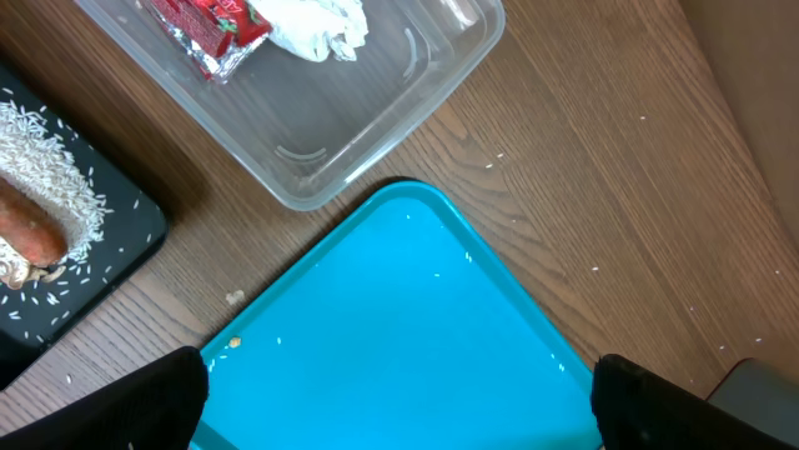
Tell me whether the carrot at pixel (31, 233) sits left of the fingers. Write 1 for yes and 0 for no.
1
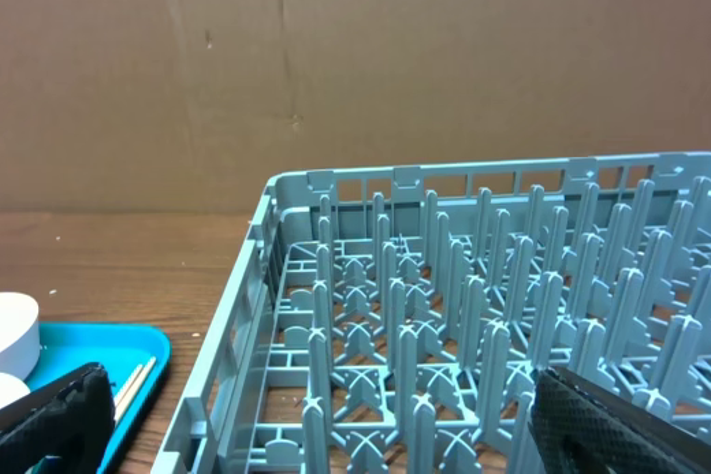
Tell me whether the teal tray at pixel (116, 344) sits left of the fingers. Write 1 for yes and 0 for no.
1
